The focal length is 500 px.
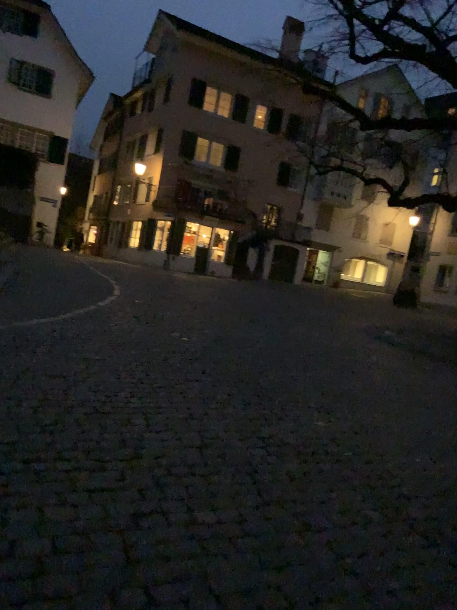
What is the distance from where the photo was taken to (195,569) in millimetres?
2051

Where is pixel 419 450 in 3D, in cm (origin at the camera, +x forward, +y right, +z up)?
(412, 157, -124)

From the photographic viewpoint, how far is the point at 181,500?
2.59 meters

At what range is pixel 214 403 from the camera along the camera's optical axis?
441 centimetres

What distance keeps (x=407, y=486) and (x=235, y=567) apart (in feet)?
5.53

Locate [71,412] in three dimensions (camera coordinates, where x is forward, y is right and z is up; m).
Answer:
(3.54, -1.10, -0.80)

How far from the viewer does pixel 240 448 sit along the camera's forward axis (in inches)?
137

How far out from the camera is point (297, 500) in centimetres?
284

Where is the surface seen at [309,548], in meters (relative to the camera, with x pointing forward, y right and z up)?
(2.36, 0.38, -1.17)

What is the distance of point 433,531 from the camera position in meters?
2.74

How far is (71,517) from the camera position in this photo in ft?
7.39

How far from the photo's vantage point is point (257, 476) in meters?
3.05

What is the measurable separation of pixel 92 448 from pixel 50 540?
97 centimetres

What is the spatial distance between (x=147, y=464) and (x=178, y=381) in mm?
1975

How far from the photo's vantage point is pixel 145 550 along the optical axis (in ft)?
6.98
